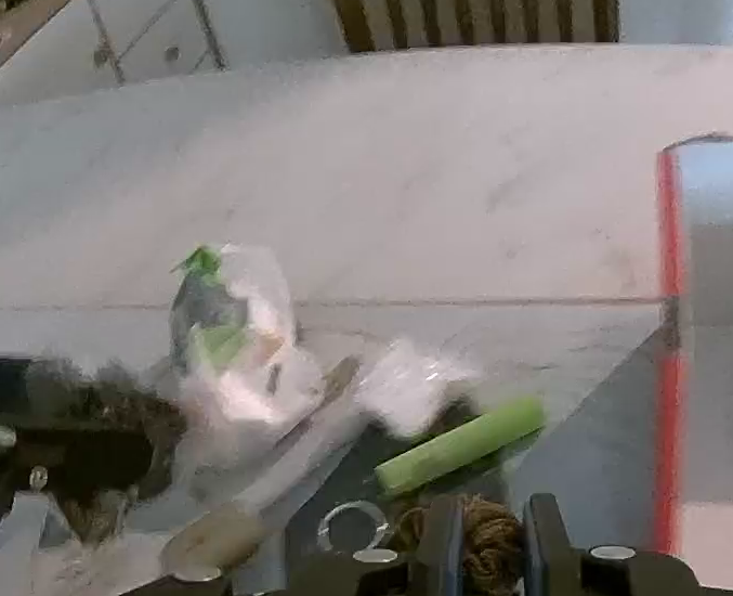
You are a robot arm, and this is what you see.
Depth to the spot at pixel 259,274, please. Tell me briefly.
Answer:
Somewhere near 415 mm.
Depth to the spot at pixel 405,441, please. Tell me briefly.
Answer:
Somewhere near 363 mm.
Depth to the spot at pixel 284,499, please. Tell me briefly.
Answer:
Somewhere near 359 mm.
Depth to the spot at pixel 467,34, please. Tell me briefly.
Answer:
Somewhere near 1143 mm.
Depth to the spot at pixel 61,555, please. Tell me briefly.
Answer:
Somewhere near 365 mm.
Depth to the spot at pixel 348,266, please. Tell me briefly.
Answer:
Somewhere near 463 mm.
